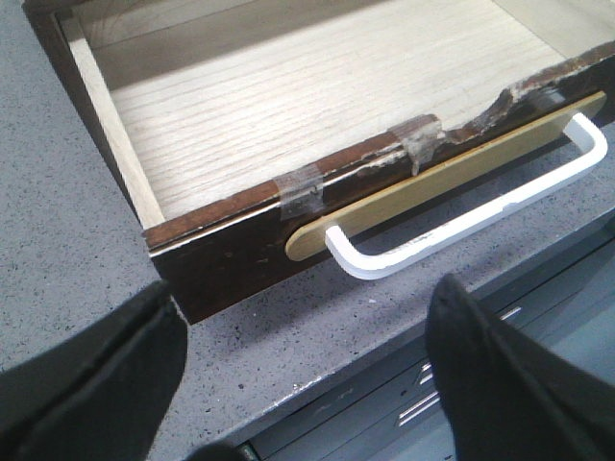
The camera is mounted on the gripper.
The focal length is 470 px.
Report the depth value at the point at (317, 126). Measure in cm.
30.8
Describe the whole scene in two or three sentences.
A dark brown wooden tray or box with a pale wood-look inside sits on a speckled grey surface. A white handle is mounted on a tan strip along its front side, and clear tape is stuck over the damaged rim. Two blurry dark gripper fingers reach in from the bottom of the view.
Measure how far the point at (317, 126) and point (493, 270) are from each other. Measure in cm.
18.4
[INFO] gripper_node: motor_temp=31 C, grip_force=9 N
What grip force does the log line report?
The log line reports a grip force of 9 N.
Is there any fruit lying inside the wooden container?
No, there is no fruit in the part of the container that can be seen.
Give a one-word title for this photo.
Tray
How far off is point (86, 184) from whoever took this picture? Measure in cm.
43.4
